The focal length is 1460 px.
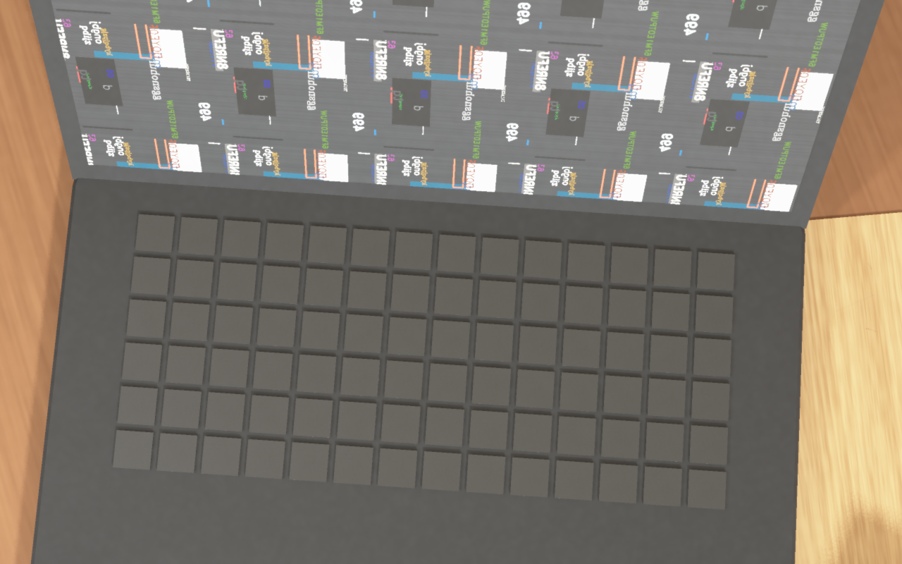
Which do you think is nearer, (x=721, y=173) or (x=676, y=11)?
(x=676, y=11)

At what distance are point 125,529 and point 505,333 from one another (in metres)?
0.18

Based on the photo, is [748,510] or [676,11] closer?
[676,11]

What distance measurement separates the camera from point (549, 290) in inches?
25.09

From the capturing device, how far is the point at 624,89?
585 mm

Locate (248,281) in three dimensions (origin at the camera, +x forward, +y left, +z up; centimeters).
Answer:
(63.8, 8.9, 0.0)

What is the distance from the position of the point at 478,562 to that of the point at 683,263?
15.8 centimetres

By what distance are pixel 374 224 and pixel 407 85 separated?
3.04 inches

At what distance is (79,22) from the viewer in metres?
0.57

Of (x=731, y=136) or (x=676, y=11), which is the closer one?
(x=676, y=11)

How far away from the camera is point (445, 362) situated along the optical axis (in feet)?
2.08

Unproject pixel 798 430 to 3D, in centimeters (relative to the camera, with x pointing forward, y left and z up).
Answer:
(63.0, -15.0, -6.4)

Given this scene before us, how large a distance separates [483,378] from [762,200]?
0.14 m

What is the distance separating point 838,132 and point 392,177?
18.8cm

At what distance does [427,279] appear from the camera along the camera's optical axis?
25.11 inches

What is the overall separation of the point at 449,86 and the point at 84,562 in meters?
0.25

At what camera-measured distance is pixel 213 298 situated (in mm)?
637

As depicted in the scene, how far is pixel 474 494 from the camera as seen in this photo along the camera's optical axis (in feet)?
2.05

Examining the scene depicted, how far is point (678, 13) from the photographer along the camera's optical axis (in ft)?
1.81

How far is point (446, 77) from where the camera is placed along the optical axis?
0.58 metres

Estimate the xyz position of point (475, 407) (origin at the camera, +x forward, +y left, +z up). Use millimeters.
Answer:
(630, -11, -54)
